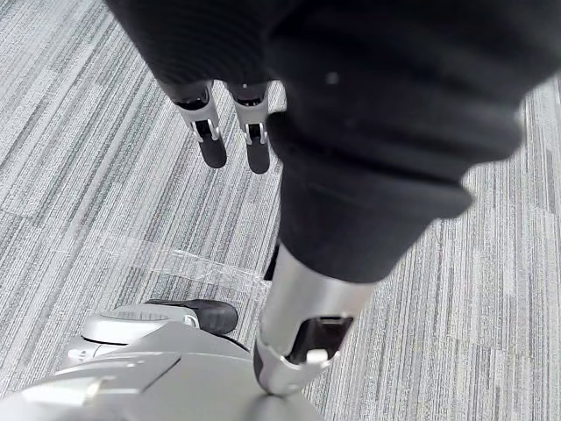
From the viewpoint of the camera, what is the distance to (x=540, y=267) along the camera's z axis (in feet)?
2.690

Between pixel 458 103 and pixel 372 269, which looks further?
pixel 372 269

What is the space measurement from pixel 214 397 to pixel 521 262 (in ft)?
3.289

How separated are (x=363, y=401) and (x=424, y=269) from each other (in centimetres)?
34.6

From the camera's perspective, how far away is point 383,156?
0.046 m

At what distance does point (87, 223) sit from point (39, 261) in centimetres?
10.2

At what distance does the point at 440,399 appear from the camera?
0.621 m

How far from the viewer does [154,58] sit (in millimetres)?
68

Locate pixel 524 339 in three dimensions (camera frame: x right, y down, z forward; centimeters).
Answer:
(65.2, 33.7, 73.4)

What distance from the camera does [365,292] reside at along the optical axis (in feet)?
0.232

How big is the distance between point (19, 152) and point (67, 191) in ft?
0.394

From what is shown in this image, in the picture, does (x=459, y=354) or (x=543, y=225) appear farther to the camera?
(x=543, y=225)

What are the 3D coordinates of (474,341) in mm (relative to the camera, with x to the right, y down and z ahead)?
(478, 317, 685)

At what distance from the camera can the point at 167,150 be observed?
0.587m

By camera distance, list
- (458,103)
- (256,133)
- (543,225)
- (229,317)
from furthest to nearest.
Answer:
(543,225), (229,317), (256,133), (458,103)

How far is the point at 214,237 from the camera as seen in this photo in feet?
1.867

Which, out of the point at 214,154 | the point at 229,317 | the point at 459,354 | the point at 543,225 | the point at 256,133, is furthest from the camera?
the point at 543,225

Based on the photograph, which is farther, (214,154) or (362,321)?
(362,321)

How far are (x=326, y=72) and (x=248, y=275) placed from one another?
55.4cm

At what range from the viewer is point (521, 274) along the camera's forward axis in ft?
2.586

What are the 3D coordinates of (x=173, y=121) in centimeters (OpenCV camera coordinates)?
(-26.0, -21.9, 60.5)

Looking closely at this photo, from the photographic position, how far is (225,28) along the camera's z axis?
5.3cm

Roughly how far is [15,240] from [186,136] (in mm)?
373
